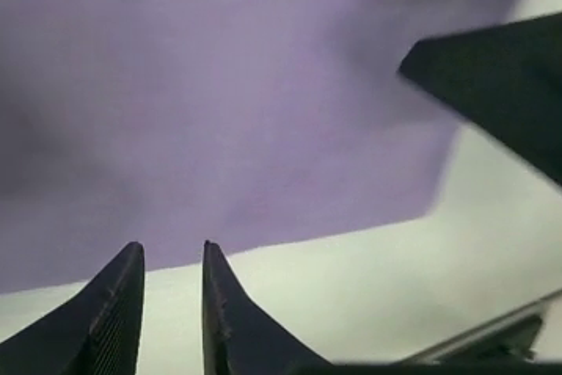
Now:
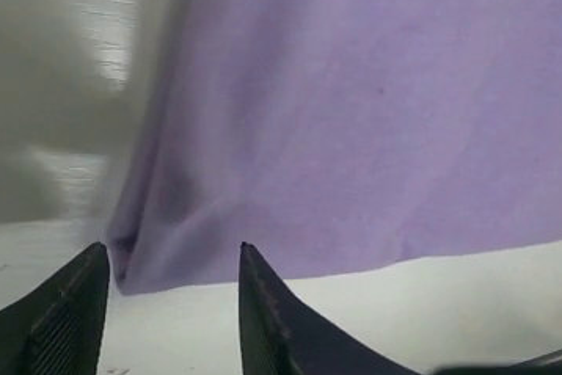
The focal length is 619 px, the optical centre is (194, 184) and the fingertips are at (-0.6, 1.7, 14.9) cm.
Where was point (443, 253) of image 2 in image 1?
[291, 239]
